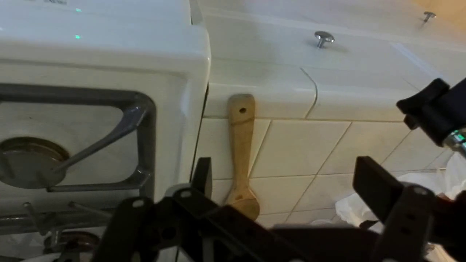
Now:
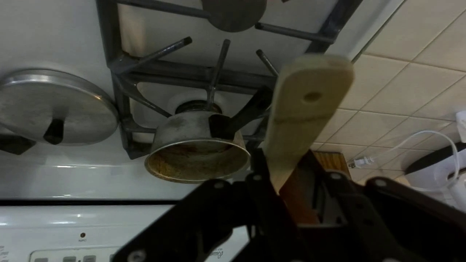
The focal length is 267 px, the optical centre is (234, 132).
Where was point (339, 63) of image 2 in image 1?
moved
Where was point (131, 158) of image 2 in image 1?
out of view
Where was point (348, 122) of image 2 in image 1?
hidden
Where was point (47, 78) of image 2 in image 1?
out of view
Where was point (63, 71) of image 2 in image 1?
out of view
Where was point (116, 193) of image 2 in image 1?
out of view
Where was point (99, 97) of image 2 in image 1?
out of view
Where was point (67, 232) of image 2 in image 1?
out of view
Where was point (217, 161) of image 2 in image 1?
out of view
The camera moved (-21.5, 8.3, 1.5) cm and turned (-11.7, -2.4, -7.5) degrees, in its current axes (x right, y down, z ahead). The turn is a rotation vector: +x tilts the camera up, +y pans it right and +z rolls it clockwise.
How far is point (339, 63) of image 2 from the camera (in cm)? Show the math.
Match in image 1: it moved, so can't triangulate
Estimated depth ≈ 9.3 cm
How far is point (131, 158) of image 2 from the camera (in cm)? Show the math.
Match in image 1: out of view, so can't triangulate
Estimated depth ≈ 50.4 cm
